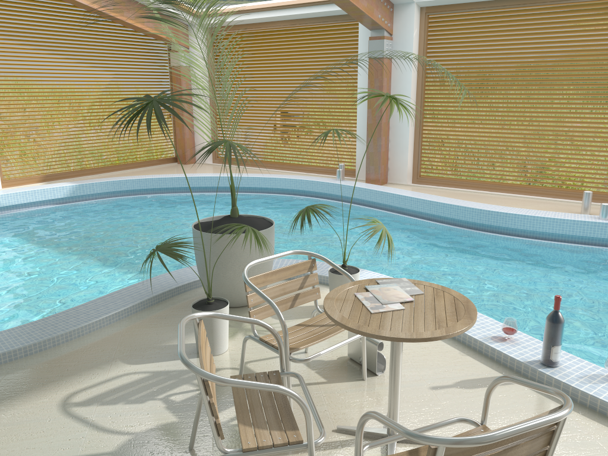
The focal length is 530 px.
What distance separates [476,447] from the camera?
1.60 m

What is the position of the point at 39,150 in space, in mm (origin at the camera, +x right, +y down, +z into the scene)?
(-8109, -2375, 16141)

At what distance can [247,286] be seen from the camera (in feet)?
9.56

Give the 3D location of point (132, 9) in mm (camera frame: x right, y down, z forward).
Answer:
(-3401, -4344, 10454)

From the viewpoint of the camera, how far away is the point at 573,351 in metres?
4.01

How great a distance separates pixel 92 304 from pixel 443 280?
3.41m

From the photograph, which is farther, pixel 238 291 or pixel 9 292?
pixel 9 292

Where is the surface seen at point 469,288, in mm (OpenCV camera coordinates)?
(1663, 606, 5294)

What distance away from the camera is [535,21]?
818 centimetres

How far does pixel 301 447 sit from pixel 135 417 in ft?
3.89

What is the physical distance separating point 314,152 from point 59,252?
5.85 meters

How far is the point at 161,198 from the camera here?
978 cm

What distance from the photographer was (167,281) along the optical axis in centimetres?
458

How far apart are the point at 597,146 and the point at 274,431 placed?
7784mm

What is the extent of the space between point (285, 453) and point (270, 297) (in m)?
0.86

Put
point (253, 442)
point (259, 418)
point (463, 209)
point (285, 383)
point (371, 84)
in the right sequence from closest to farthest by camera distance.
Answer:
1. point (253, 442)
2. point (259, 418)
3. point (285, 383)
4. point (463, 209)
5. point (371, 84)

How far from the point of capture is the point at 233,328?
3.85 m

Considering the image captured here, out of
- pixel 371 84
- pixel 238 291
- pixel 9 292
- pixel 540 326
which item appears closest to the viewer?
pixel 238 291

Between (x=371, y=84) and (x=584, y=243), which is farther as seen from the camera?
(x=371, y=84)

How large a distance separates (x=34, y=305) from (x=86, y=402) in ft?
7.85

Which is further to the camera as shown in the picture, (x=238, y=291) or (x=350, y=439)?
(x=238, y=291)

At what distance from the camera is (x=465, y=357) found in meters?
3.42

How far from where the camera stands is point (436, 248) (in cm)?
661
